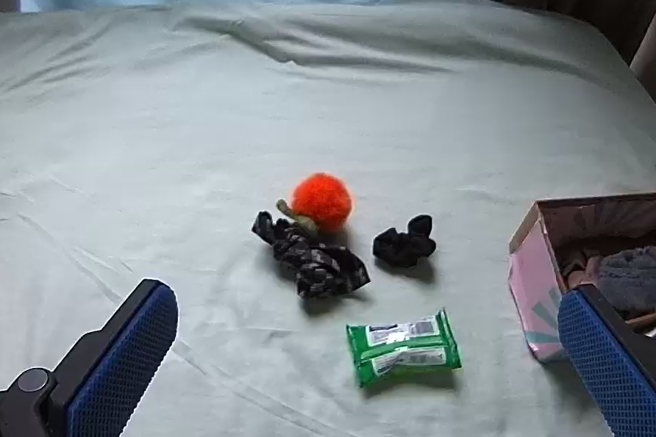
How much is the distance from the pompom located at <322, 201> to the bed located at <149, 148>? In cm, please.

28.4cm.

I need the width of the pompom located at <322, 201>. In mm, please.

72mm.

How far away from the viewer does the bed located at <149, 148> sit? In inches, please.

23.7in.

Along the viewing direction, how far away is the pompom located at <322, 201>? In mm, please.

517mm.

